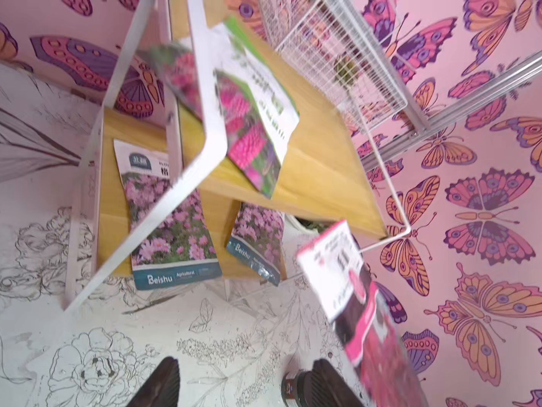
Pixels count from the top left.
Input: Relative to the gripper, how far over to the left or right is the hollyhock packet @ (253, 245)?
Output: 0.008 m to the right
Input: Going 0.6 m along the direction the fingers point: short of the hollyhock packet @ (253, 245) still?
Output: Nope
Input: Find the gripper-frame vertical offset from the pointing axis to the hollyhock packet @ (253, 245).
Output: 0.108 m down
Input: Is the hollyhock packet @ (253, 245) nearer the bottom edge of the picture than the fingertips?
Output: Nope
